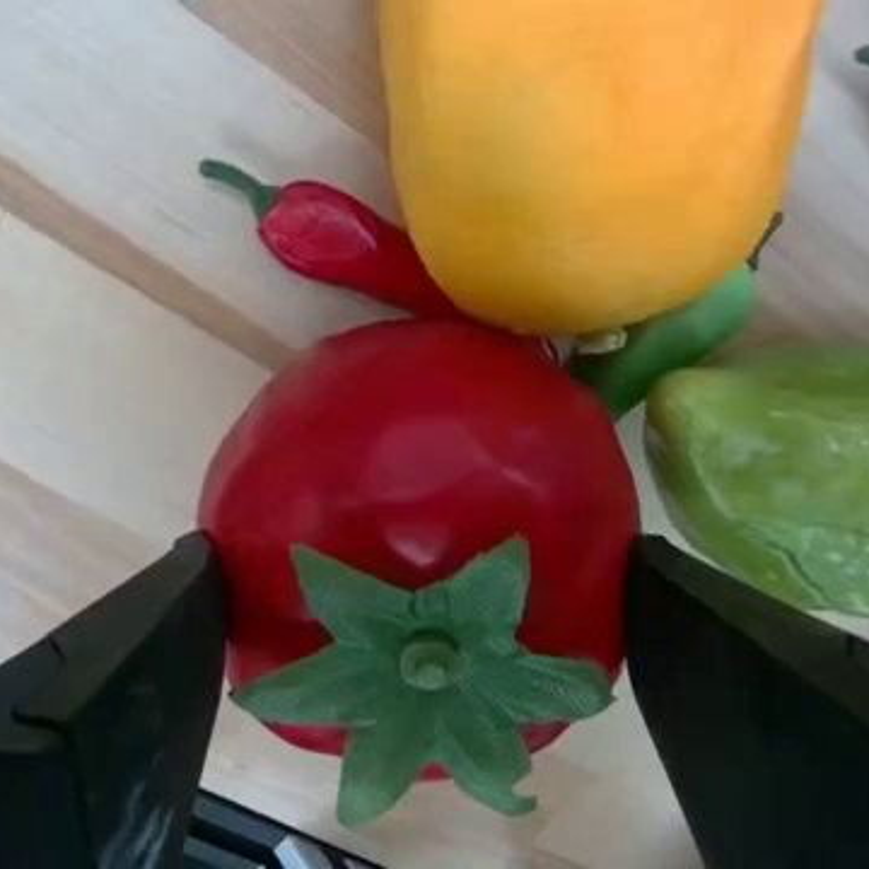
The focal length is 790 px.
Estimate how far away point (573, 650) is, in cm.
9.5
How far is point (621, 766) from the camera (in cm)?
19.1
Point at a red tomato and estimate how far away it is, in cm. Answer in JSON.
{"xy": [421, 447], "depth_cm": 9.0}
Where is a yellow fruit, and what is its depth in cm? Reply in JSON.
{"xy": [597, 112], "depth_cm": 8.5}
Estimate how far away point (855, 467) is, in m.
0.12
